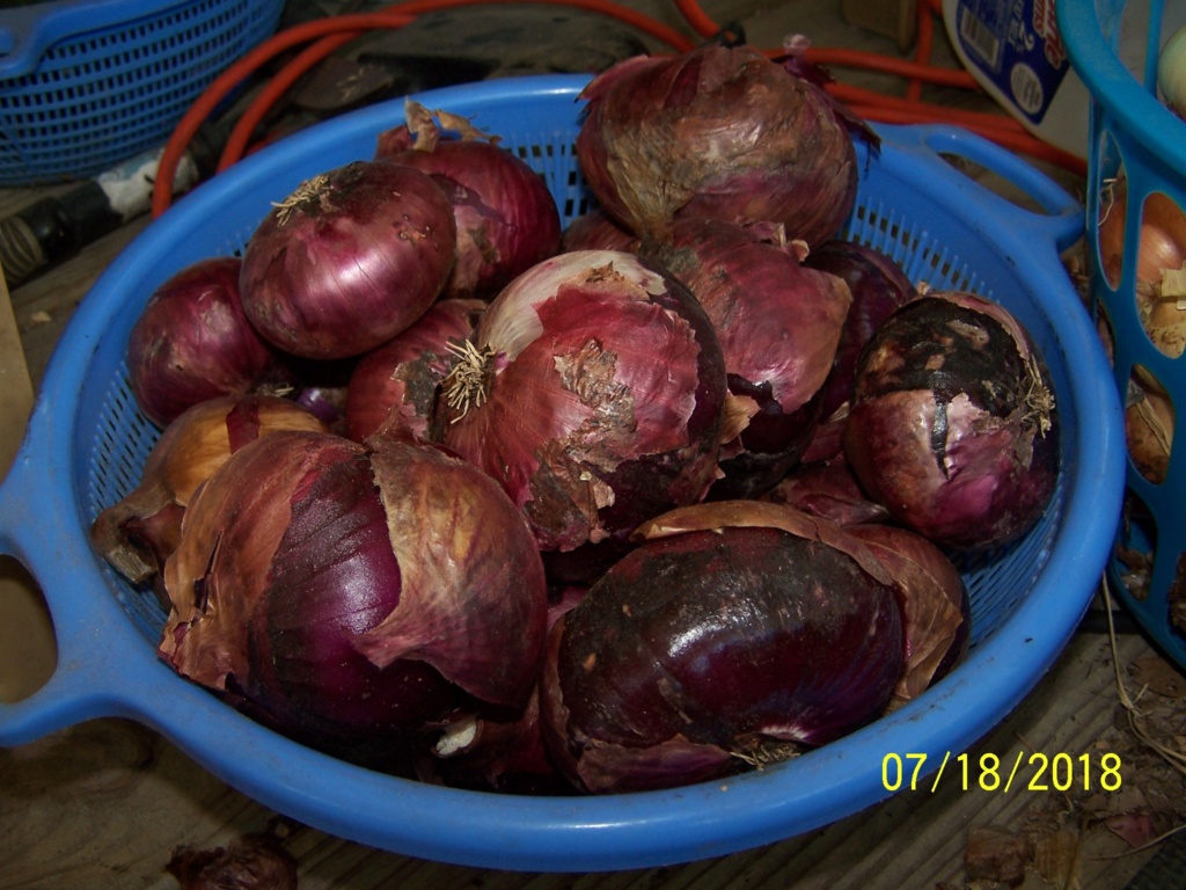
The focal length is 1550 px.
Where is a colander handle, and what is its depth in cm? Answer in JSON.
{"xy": [1010, 169], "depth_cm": 49.0}
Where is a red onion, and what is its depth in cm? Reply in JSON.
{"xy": [356, 592], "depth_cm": 36.2}
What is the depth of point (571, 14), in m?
0.674
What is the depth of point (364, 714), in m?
0.370
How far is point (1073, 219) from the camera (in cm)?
47.0
